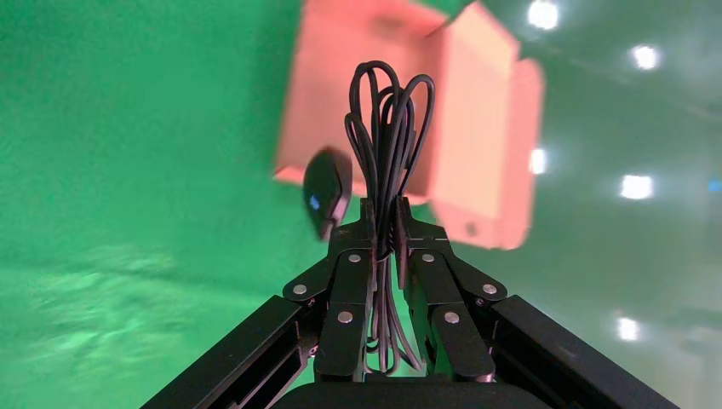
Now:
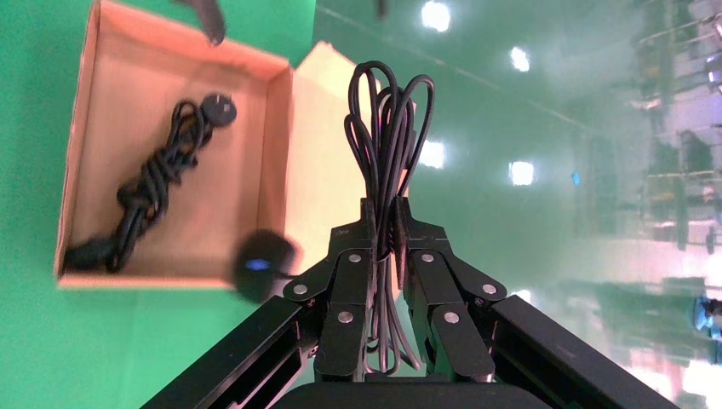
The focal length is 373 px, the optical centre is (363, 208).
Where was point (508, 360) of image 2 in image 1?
on the gripper
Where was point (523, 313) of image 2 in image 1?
on the gripper
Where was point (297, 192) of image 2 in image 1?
[446, 135]
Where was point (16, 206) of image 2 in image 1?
[247, 122]
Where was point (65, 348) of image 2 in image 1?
[270, 235]
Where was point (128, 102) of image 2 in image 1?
[321, 49]
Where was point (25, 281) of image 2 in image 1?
[249, 179]
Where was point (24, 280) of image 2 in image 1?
[248, 178]
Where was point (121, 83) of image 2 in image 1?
[317, 34]
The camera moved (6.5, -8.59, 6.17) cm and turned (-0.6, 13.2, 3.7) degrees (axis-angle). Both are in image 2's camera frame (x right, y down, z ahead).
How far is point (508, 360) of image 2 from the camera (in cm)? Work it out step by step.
Same point in image 1: it moves with the camera, so can't triangulate
Depth: about 9.3 cm
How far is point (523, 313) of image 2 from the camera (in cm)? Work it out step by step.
Same point in image 1: it moves with the camera, so can't triangulate
Depth: about 9.1 cm
